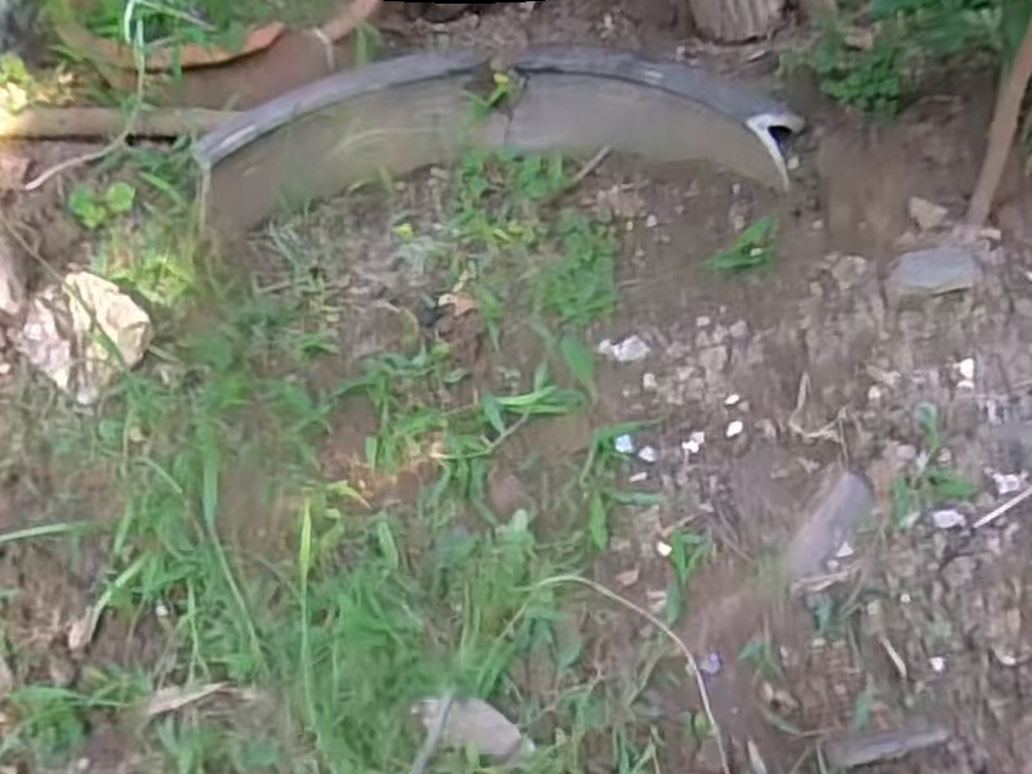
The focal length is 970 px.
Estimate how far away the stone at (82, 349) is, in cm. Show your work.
Edges: (45, 288), (131, 368)
Real span ≈ 10.6 cm
Span in pixels = √((131 − 45)² + (368 − 288)²) = 117 px
Distance from the camera = focal length × real span / span in pixels = 970 × 10.6 / 117 = 87.9 cm
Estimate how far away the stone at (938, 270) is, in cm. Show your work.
Edges: (885, 284), (979, 264)
Real span ≈ 7.4 cm
Span in pixels = √((979 − 885)² + (284 − 264)²) = 96 px
Distance from the camera = focal length × real span / span in pixels = 970 × 7.4 / 96 = 74.8 cm
